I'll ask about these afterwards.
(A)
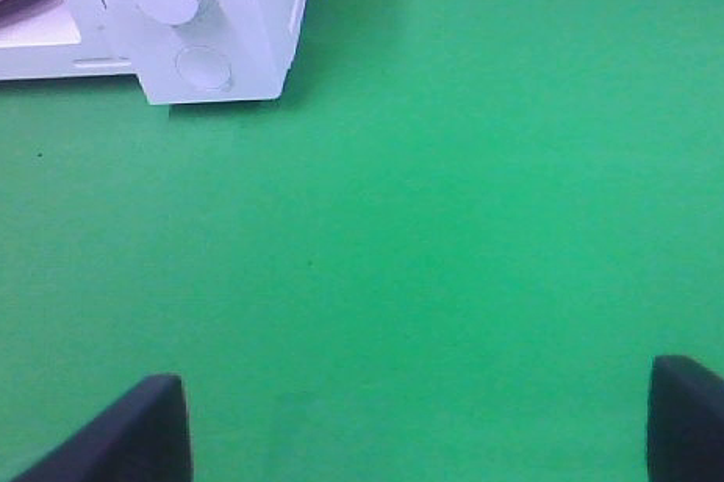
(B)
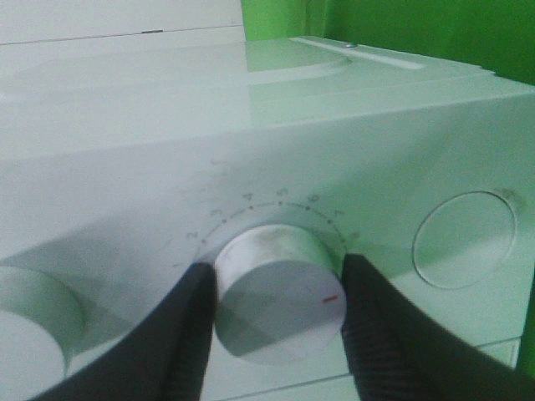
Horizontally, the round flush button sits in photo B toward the right.
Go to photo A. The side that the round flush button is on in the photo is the left.
